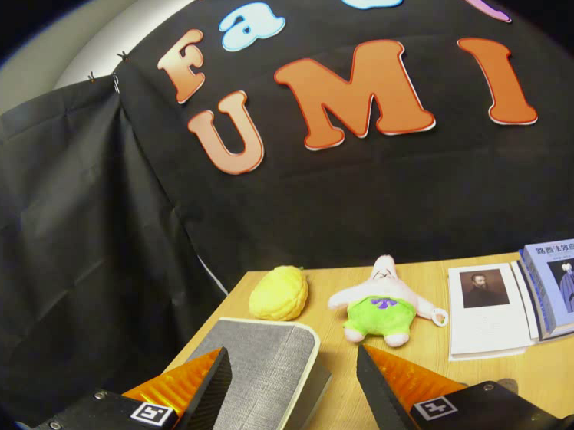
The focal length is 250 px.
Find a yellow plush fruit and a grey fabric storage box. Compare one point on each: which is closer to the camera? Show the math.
Yellow plush fruit: pixel (278, 293), depth ≈ 62.5 cm
Grey fabric storage box: pixel (264, 379), depth ≈ 32.2 cm
Comparison: 32.2 < 62.5
Closer: grey fabric storage box
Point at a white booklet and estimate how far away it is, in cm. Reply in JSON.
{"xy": [487, 311], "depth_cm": 39.6}
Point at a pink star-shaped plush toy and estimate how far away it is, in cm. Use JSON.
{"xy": [384, 302], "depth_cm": 46.3}
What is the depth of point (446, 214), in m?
0.623
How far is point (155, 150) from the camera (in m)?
0.952
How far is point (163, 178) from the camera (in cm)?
104.3
